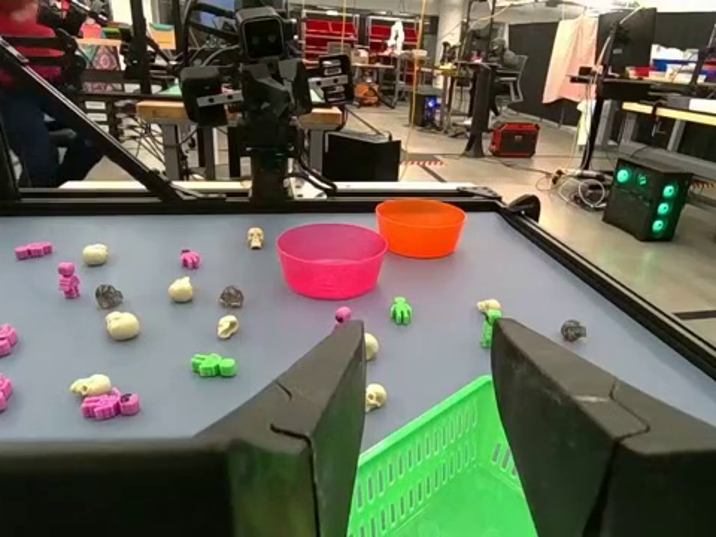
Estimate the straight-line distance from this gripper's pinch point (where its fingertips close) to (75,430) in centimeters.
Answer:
29.1

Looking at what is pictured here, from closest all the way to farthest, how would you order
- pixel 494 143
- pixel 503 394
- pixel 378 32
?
pixel 503 394
pixel 494 143
pixel 378 32

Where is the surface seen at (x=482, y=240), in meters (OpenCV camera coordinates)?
(0.166, -0.037, 0.641)

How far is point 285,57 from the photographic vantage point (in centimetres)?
53.1

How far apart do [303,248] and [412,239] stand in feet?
0.427

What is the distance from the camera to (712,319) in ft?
6.624

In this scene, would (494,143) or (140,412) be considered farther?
(494,143)

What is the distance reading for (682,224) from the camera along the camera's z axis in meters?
3.177

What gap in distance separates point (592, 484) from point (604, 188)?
344.3 centimetres

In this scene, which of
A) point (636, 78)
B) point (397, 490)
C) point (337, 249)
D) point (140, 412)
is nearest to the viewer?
point (397, 490)

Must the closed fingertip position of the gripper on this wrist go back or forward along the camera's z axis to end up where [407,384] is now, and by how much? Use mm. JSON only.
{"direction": "forward", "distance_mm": 255}

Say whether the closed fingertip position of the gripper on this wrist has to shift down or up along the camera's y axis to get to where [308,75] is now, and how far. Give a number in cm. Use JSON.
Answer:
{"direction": "up", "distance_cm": 23.4}

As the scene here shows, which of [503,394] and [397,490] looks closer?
[503,394]

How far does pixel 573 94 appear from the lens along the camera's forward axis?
11.195 feet

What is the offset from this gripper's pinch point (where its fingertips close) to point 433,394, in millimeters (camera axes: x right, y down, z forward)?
(40, 74, 245)

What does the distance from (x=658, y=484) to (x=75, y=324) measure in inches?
18.04

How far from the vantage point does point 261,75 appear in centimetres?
51.4

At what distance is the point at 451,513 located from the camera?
0.261 metres

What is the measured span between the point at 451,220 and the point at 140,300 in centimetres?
39.0

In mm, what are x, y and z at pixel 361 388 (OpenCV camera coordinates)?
(1, 23, 93)

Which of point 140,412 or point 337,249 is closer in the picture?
point 140,412

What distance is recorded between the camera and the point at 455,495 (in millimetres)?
272

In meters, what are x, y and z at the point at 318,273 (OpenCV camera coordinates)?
(-0.037, 0.005, 0.471)

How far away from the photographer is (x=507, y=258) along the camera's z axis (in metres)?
0.592

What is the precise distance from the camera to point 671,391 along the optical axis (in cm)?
36.2

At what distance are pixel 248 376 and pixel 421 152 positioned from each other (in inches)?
138.69

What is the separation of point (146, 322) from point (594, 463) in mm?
421
